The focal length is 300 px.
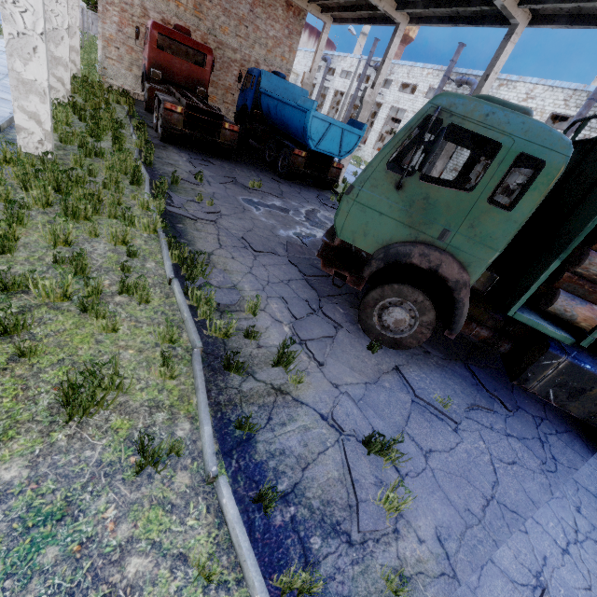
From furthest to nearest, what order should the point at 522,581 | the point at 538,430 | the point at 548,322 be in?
the point at 538,430 → the point at 548,322 → the point at 522,581

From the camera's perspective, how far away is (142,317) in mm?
3914

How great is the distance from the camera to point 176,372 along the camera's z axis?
11.2ft

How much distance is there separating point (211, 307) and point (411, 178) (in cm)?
332

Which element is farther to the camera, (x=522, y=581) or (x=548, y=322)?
(x=548, y=322)

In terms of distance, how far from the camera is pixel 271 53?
62.1ft

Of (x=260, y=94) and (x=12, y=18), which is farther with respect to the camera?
(x=260, y=94)

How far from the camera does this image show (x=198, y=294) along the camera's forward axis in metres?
4.36

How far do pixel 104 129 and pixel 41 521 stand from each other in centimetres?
1114

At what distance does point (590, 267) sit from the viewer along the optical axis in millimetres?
3619

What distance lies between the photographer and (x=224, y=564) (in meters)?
2.22

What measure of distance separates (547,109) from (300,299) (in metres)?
31.1

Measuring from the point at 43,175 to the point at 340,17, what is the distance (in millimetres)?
20549

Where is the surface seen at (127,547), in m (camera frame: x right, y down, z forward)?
(-1.22, 1.76, 2.12)

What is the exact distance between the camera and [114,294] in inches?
161

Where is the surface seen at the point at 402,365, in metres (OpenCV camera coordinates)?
(1.74, 1.12, 5.00)

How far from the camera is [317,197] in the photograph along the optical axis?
43.0ft

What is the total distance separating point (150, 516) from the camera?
90.7 inches

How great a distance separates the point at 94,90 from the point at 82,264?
14.7m

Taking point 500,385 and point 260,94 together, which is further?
point 260,94

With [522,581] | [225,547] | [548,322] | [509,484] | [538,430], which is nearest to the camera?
[225,547]

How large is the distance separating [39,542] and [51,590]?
1.01 ft

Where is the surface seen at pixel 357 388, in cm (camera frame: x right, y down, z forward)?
(84, 128, 425)
